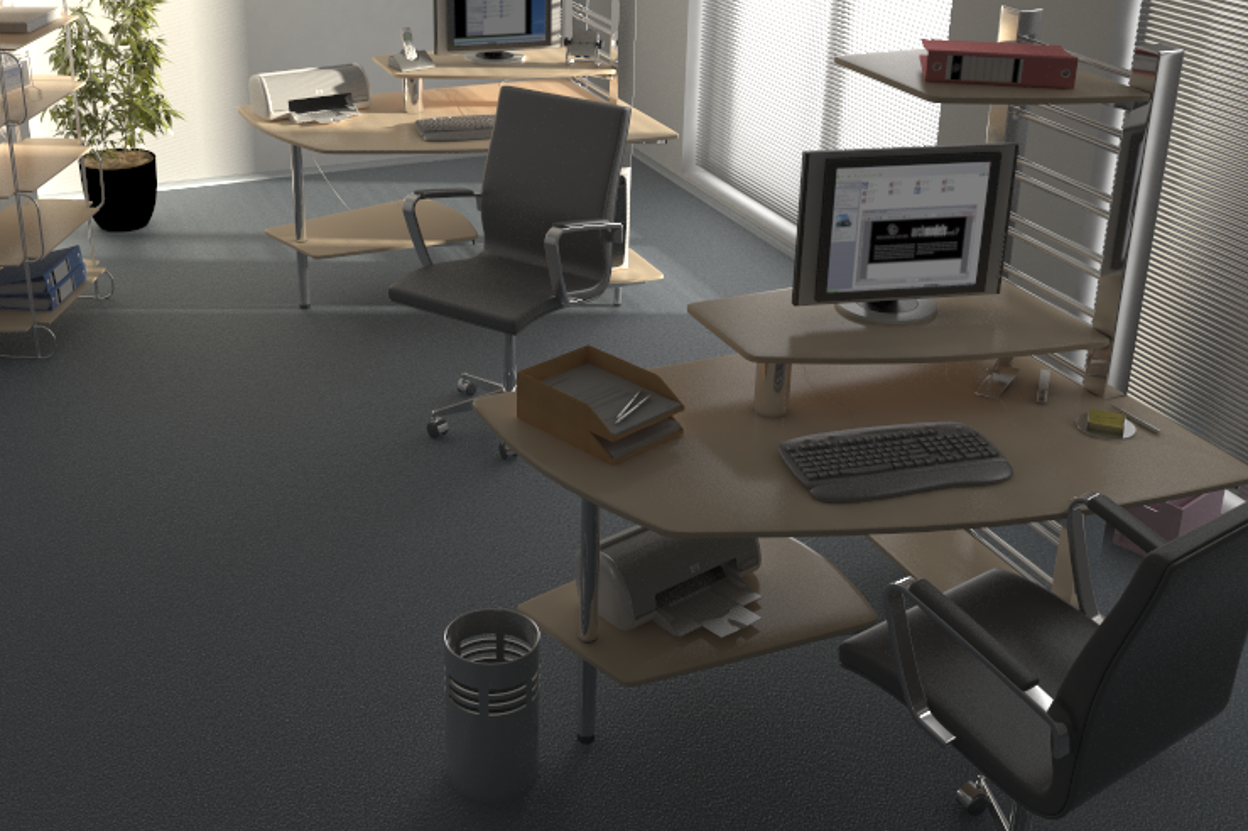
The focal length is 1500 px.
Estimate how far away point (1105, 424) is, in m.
3.40
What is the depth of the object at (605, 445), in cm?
337.2
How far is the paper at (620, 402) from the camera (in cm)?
335.7
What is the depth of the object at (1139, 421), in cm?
344.3
